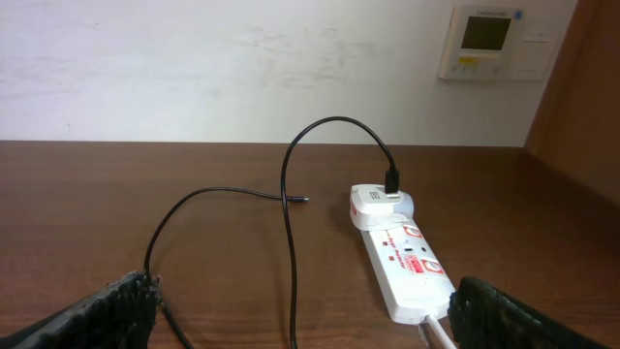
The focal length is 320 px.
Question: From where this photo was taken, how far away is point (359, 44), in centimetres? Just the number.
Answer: 56.0

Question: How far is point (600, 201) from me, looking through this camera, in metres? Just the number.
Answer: 0.510

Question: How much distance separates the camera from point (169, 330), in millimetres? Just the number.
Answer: 265

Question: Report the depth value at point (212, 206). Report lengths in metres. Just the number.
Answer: 0.430

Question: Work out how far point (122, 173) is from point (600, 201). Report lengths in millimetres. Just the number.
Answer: 774

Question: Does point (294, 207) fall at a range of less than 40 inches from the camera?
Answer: Yes

